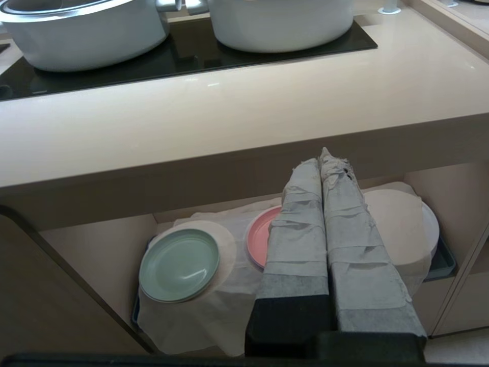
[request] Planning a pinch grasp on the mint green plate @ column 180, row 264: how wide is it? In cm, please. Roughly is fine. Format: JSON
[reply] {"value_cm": 19}
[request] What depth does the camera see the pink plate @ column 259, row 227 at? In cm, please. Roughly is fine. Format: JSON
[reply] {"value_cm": 84}
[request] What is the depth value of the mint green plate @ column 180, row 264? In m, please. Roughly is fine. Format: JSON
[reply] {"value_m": 0.79}
